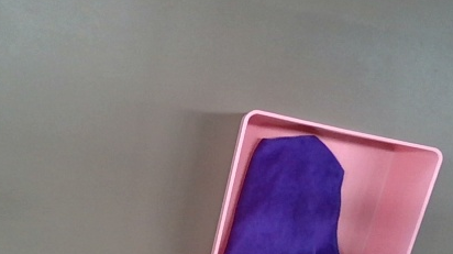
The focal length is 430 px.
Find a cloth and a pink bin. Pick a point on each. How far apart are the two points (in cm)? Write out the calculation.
Cloth: pixel (282, 250), depth ≈ 60.7 cm
Pink bin: pixel (389, 173), depth ≈ 59.8 cm
Offset across the image ≈ 18.6 cm
Depth offset = 60.7 - 59.8 = 0.9 cm
Total distance = sqrt(offset across the image^2 + depth offset^2) = sqrt(18.6^2 + 0.9^2) = 18.6 cm
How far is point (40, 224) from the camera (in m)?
0.613
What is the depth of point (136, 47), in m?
0.561
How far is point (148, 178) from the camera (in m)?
0.601
